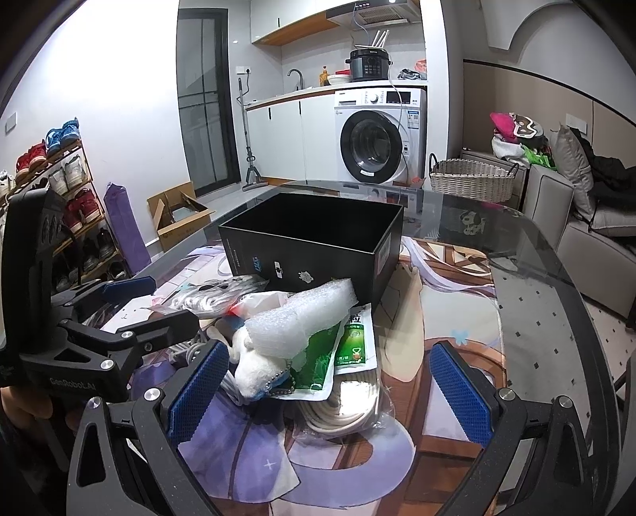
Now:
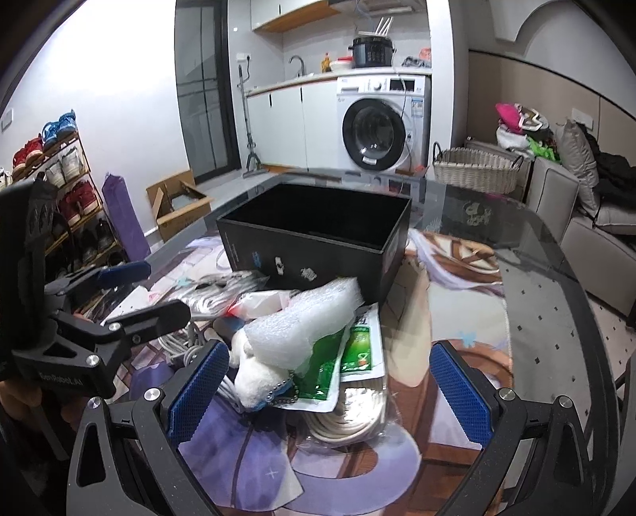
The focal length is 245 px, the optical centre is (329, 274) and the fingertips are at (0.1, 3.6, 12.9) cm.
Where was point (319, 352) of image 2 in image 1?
[315, 345]
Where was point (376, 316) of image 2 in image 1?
[370, 315]
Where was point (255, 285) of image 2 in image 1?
[255, 289]
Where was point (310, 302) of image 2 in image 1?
[306, 299]
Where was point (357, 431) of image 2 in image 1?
[352, 422]
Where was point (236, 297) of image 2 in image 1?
[237, 298]
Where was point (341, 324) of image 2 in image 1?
[336, 320]
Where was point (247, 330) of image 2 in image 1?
[248, 324]
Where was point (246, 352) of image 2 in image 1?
[246, 346]
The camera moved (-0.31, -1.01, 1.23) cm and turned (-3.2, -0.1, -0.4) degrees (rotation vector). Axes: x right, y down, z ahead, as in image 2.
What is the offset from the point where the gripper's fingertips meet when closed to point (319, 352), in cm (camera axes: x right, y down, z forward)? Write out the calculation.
Match in image 1: (315, 345)
Lens distortion: small
Without the rotation = (315, 345) rotated by (3.2, 0.1, 0.4) degrees = (315, 330)
Shift in y = 330 − 352 = -22 px
Pixels from centre = 330 − 274 = 56 px
Depth = (focal length × move down − pixels from centre × move ahead) ÷ shift = (245 × (-1.01) − 56 × 1.23) ÷ (-22) = (-247.45 − 68.88) ÷ (-22) = -316.33 ÷ (-22) = 14.4 cm
Right of the camera = (x − centre x) × depth ÷ focal length = (319 − 329) × 14.4 ÷ 245 = -0.6 cm
Down from the camera = (y − centre y) × depth ÷ focal length = (352 − 274) × 14.4 ÷ 245 = 4.6 cm
Offset = (right, down, depth) − fingertips = (-0.6, 4.6, 14.4) − (0.1, 3.6, 12.9) = (-0.7, 1.0, 1.5) cm
Would the fingertips close on that exact spot? maybe
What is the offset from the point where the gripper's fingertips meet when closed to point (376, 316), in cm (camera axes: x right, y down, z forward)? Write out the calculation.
Match in image 1: (370, 315)
Lens distortion: small
Without the rotation = (370, 315) rotated by (3.2, 0.1, 0.4) degrees = (370, 301)
Shift in y = 301 − 316 = -15 px
Pixels from centre = 301 − 274 = 27 px
Depth = (focal length × move down − pixels from centre × move ahead) ÷ shift = (245 × (-1.01) − 27 × 1.23) ÷ (-15) = (-247.45 − 33.21) ÷ (-15) = -280.66 ÷ (-15) = 18.7 cm
Right of the camera = (x − centre x) × depth ÷ focal length = (376 − 329) × 18.7 ÷ 245 = 3.6 cm
Down from the camera = (y − centre y) × depth ÷ focal length = (316 − 274) × 18.7 ÷ 245 = 3.2 cm
Offset = (right, down, depth) − fingertips = (3.6, 3.2, 18.7) − (0.1, 3.6, 12.9) = (3.5, -0.4, 5.8) cm
Would the fingertips close on that exact spot? no
